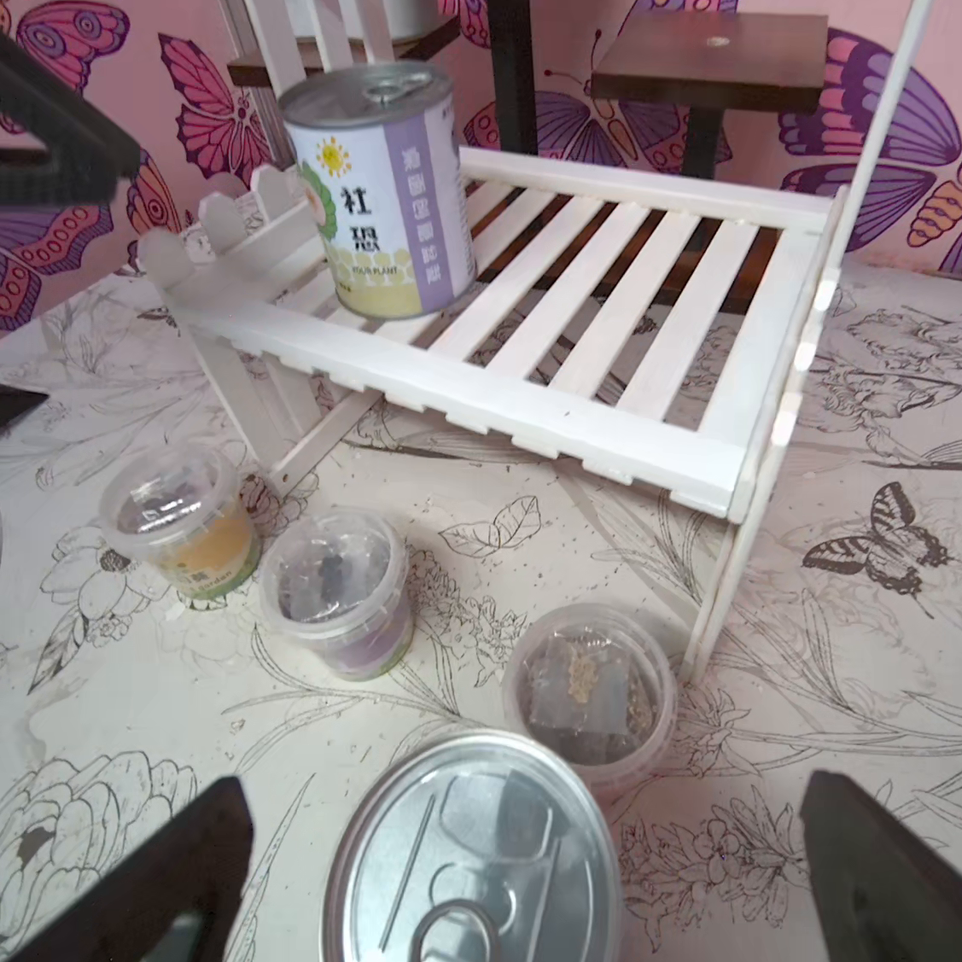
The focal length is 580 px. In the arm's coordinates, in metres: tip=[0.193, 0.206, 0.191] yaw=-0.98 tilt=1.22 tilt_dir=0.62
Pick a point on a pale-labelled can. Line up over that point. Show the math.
Pale-labelled can: at (369, 117)
Spot straight below the gripper: (552, 898)
Error right in the picture ≈ -0.061 m
Error up in the picture ≈ 0.221 m
Picture right, in the arm's axes = (cos(yaw), sin(yaw)) = (cos(-0.98), sin(-0.98)) = (0.557, -0.830)
Picture up, in the arm's axes = (-sin(yaw), cos(yaw)) = (0.830, 0.557)
Move = error right × picture right + error up × picture up = -0.061 × (0.557, -0.830) + 0.221 × (0.830, 0.557) = (0.149, 0.174) m
New position = tip + move = (0.193, 0.206) + (0.149, 0.174) = (0.342, 0.380) m
Length of the move = √(0.149² + 0.174²) = 0.229 m
Lined up already (within 0.02 m)? 0.229 ≥ 0.02, so no
